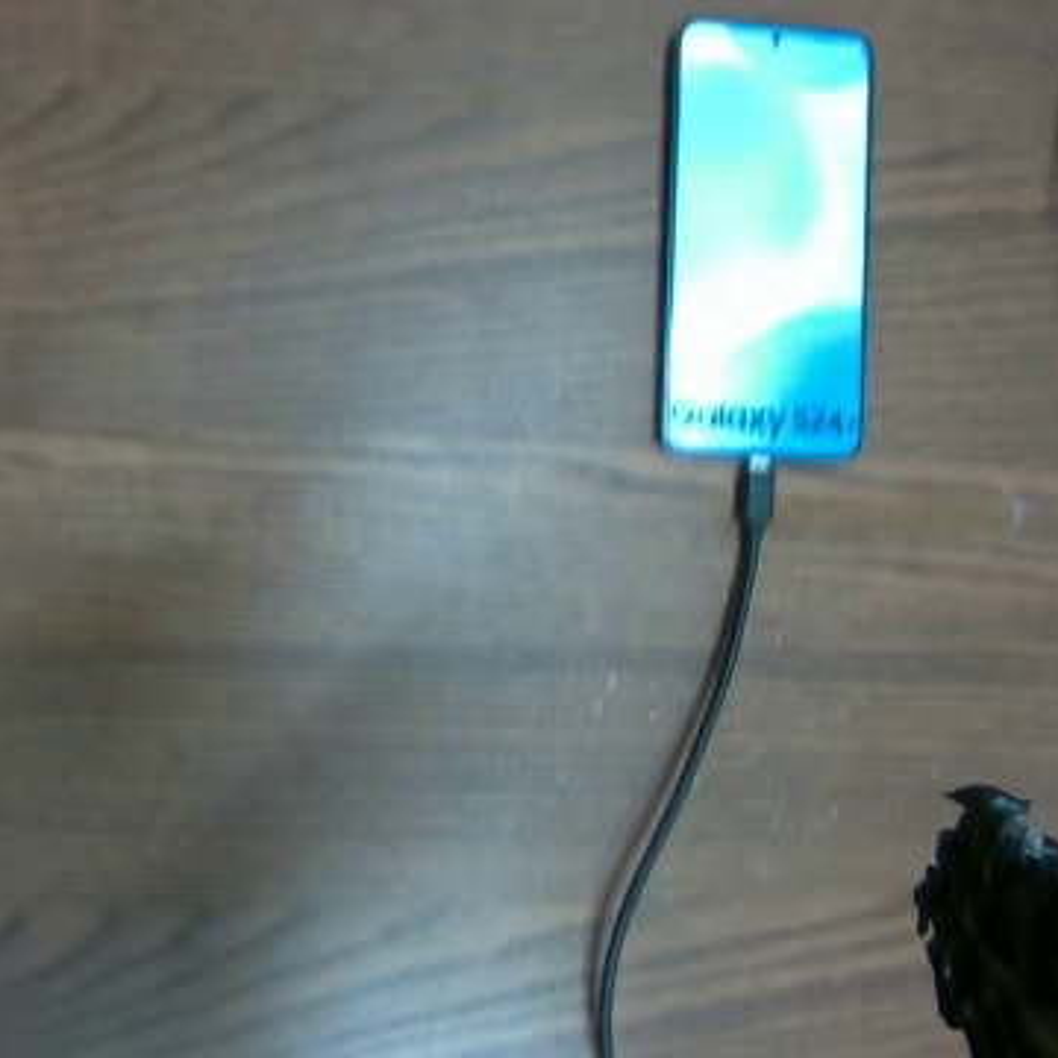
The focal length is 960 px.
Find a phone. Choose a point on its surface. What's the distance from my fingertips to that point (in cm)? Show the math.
Where the fingertips would meet: pixel (407, 868), depth ≈ 9.5 cm
Phone: pixel (771, 92), depth ≈ 34.5 cm
Forward = object depth - fingertip depth = 34.5 - 9.5 = 25.0 cm
Right of the fingertips ≈ 13.0 cm
Down from the fingertips ≈ -19.3 cm
Straight-line distance = √(forward² + right² + down²) = √(25.0² + 13.0² + (-19.3)²) = 34.2 cm
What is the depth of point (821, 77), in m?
0.347
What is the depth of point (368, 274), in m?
0.337
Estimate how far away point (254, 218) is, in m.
0.333
